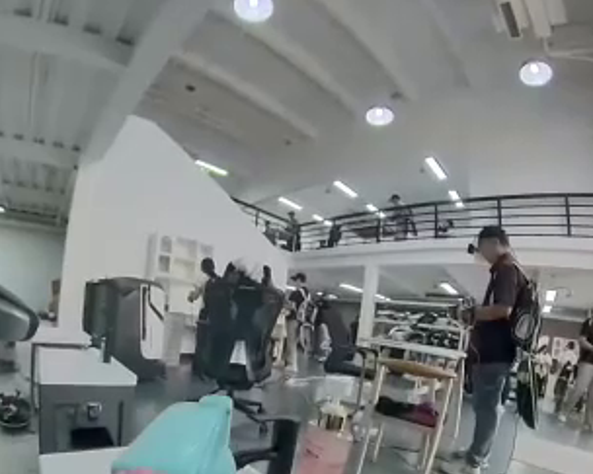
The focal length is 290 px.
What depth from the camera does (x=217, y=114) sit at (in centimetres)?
709.2

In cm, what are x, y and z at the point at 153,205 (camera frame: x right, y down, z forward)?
(-203.9, -55.0, 410.7)

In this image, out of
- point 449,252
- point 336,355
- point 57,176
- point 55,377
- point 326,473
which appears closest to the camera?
point 326,473

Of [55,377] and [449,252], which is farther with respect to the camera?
[449,252]

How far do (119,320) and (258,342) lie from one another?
5.223 feet

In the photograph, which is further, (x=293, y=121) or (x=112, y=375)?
(x=293, y=121)

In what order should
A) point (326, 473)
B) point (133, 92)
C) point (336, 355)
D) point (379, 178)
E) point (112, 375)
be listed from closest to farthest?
1. point (326, 473)
2. point (112, 375)
3. point (133, 92)
4. point (336, 355)
5. point (379, 178)

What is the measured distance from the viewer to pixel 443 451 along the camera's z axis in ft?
6.397

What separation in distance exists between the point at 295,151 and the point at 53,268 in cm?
679.9

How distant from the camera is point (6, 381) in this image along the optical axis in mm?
2116

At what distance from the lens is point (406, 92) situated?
631.0 cm

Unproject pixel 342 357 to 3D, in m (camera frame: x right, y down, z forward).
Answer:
(0.528, 1.226, 3.005)

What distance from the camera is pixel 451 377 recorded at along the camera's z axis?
1311 mm

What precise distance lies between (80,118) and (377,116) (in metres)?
5.161

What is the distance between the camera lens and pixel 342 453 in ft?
1.119

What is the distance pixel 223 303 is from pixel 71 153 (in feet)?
10.051

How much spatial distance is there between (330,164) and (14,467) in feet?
28.310

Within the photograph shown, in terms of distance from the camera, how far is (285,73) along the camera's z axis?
20.072ft

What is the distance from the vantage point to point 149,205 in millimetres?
4050

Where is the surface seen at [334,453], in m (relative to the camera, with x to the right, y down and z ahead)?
(0.069, 0.282, 0.339)

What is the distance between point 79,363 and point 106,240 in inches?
104.15

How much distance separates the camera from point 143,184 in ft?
13.057
